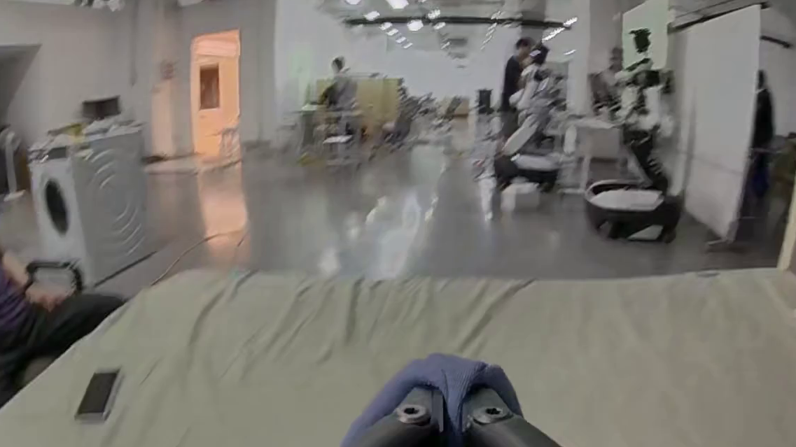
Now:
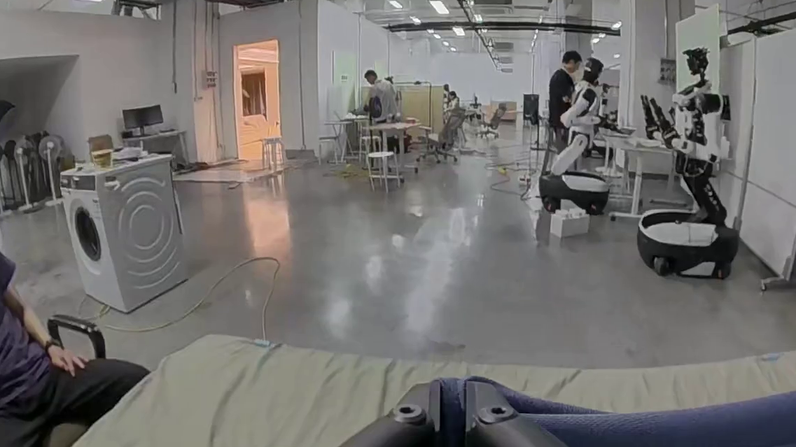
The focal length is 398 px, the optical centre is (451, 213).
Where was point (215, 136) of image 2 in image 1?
[172, 129]
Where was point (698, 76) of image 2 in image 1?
[642, 54]
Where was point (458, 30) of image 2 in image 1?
[414, 25]
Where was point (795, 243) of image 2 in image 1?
[738, 208]
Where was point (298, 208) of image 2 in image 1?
[255, 193]
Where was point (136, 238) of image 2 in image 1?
[104, 210]
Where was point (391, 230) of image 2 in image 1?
[348, 209]
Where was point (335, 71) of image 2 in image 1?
[292, 64]
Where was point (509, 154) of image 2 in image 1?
[462, 143]
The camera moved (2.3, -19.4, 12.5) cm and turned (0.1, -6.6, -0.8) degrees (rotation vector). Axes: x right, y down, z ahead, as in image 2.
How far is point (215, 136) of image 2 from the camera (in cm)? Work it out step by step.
Match in image 1: (172, 129)
Lens distortion: too large to triangulate
Depth: about 660.2 cm
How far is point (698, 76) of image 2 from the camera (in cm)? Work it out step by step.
Match in image 1: (642, 54)
Lens distortion: too large to triangulate
Depth: about 223.1 cm
